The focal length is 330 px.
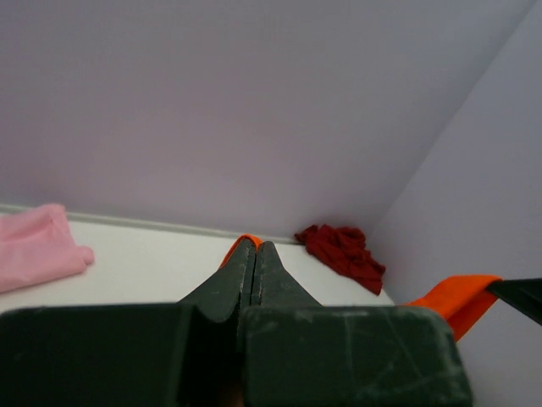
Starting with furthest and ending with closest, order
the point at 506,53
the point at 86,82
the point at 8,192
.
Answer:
the point at 506,53 → the point at 8,192 → the point at 86,82

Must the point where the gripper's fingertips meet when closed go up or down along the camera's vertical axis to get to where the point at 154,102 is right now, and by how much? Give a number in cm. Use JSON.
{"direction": "up", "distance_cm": 23.1}

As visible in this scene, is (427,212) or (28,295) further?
(427,212)

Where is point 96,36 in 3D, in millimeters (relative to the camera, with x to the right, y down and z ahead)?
(-308, -297, 569)

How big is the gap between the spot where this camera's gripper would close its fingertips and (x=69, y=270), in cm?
58.7

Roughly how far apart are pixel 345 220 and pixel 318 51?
21.88 inches

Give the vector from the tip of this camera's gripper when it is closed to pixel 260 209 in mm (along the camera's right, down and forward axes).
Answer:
(-31, -14, 795)

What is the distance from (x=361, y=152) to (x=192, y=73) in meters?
0.506

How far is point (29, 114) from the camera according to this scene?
2.003 ft

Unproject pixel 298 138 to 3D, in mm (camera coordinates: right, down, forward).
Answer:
(63, -176, 838)

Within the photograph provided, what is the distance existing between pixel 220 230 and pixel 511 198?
75.4 cm

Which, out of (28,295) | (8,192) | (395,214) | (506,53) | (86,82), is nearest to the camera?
(28,295)

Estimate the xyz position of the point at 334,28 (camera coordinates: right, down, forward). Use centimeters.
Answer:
(12.7, -37.7, 69.0)

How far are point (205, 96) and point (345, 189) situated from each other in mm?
508

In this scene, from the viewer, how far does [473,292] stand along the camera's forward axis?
1.407ft

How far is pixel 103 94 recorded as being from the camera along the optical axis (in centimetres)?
62.9

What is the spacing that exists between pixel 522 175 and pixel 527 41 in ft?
1.113

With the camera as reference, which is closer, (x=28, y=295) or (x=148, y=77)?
(x=28, y=295)

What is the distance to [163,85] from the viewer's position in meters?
0.654

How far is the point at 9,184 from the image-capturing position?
677 millimetres

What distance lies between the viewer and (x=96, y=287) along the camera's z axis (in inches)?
24.16

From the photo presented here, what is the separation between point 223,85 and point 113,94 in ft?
0.703

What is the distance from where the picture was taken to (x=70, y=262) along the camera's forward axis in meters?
0.602

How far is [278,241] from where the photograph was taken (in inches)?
40.47

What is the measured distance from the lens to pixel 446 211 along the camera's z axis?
3.125 ft

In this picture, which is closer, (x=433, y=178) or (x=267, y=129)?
(x=267, y=129)

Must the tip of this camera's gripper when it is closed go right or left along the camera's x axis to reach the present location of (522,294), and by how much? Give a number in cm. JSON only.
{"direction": "right", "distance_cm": 31.6}
